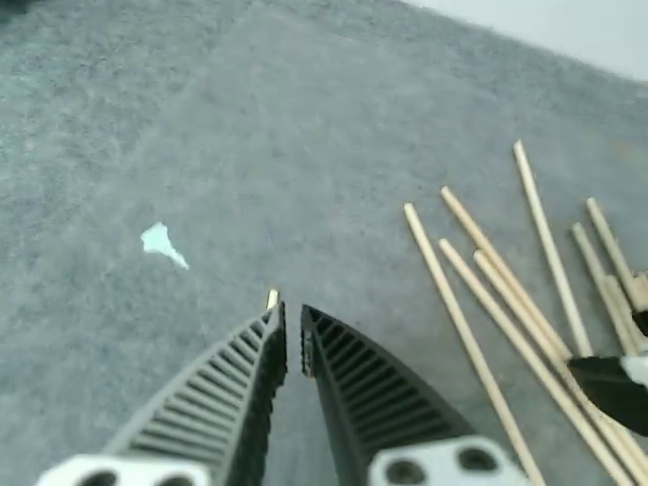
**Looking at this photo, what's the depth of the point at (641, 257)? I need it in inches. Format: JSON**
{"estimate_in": 12}

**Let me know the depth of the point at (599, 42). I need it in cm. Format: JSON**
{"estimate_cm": 39}

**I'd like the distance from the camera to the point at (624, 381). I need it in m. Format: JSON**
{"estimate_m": 0.16}

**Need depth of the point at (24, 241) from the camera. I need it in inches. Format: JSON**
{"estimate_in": 9}

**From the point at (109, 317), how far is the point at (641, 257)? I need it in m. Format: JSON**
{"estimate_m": 0.32}

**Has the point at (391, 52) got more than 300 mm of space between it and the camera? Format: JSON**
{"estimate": true}

